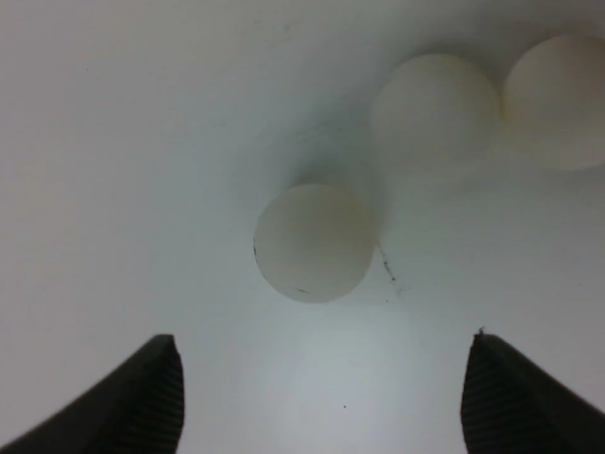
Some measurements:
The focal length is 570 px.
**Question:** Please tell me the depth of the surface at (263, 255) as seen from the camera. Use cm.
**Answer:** I'd say 19.8 cm.

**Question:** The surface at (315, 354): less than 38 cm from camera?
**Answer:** yep

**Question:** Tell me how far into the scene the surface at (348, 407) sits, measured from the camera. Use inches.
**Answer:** Around 8.3 in.

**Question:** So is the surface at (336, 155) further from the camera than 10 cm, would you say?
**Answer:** yep

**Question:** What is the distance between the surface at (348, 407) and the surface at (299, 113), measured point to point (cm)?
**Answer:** Around 11.1 cm.

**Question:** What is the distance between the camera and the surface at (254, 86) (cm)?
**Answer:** The depth is 21.6 cm.

